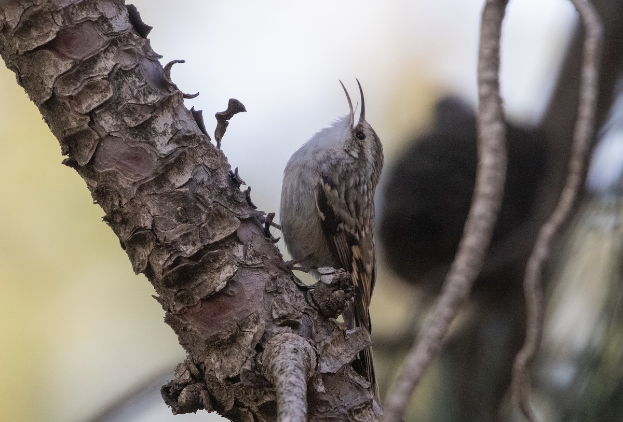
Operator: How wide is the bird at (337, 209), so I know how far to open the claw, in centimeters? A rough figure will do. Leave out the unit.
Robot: 3
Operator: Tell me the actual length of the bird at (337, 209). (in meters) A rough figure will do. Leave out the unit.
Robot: 0.12
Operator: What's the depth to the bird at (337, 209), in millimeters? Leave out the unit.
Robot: 305
